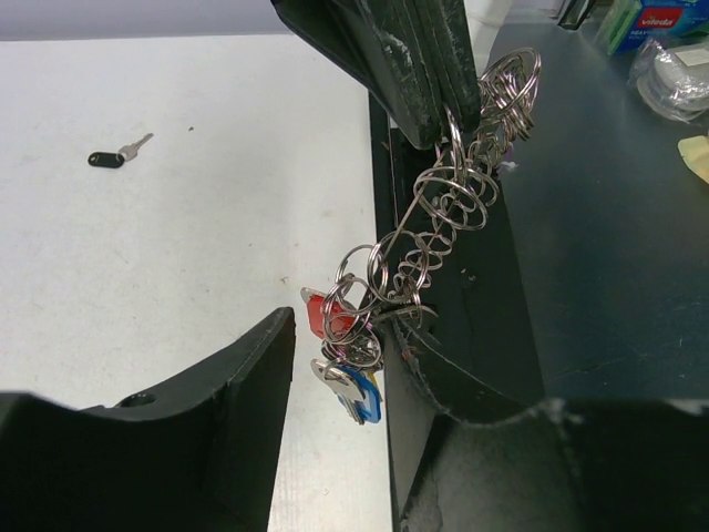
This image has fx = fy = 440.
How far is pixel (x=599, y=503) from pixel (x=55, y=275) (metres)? 0.58
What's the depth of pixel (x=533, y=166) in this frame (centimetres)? 56
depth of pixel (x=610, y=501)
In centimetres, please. 3
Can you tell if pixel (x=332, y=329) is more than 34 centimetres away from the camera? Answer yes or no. No.
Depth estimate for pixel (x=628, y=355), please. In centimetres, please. 46
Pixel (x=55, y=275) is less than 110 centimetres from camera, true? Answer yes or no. Yes.
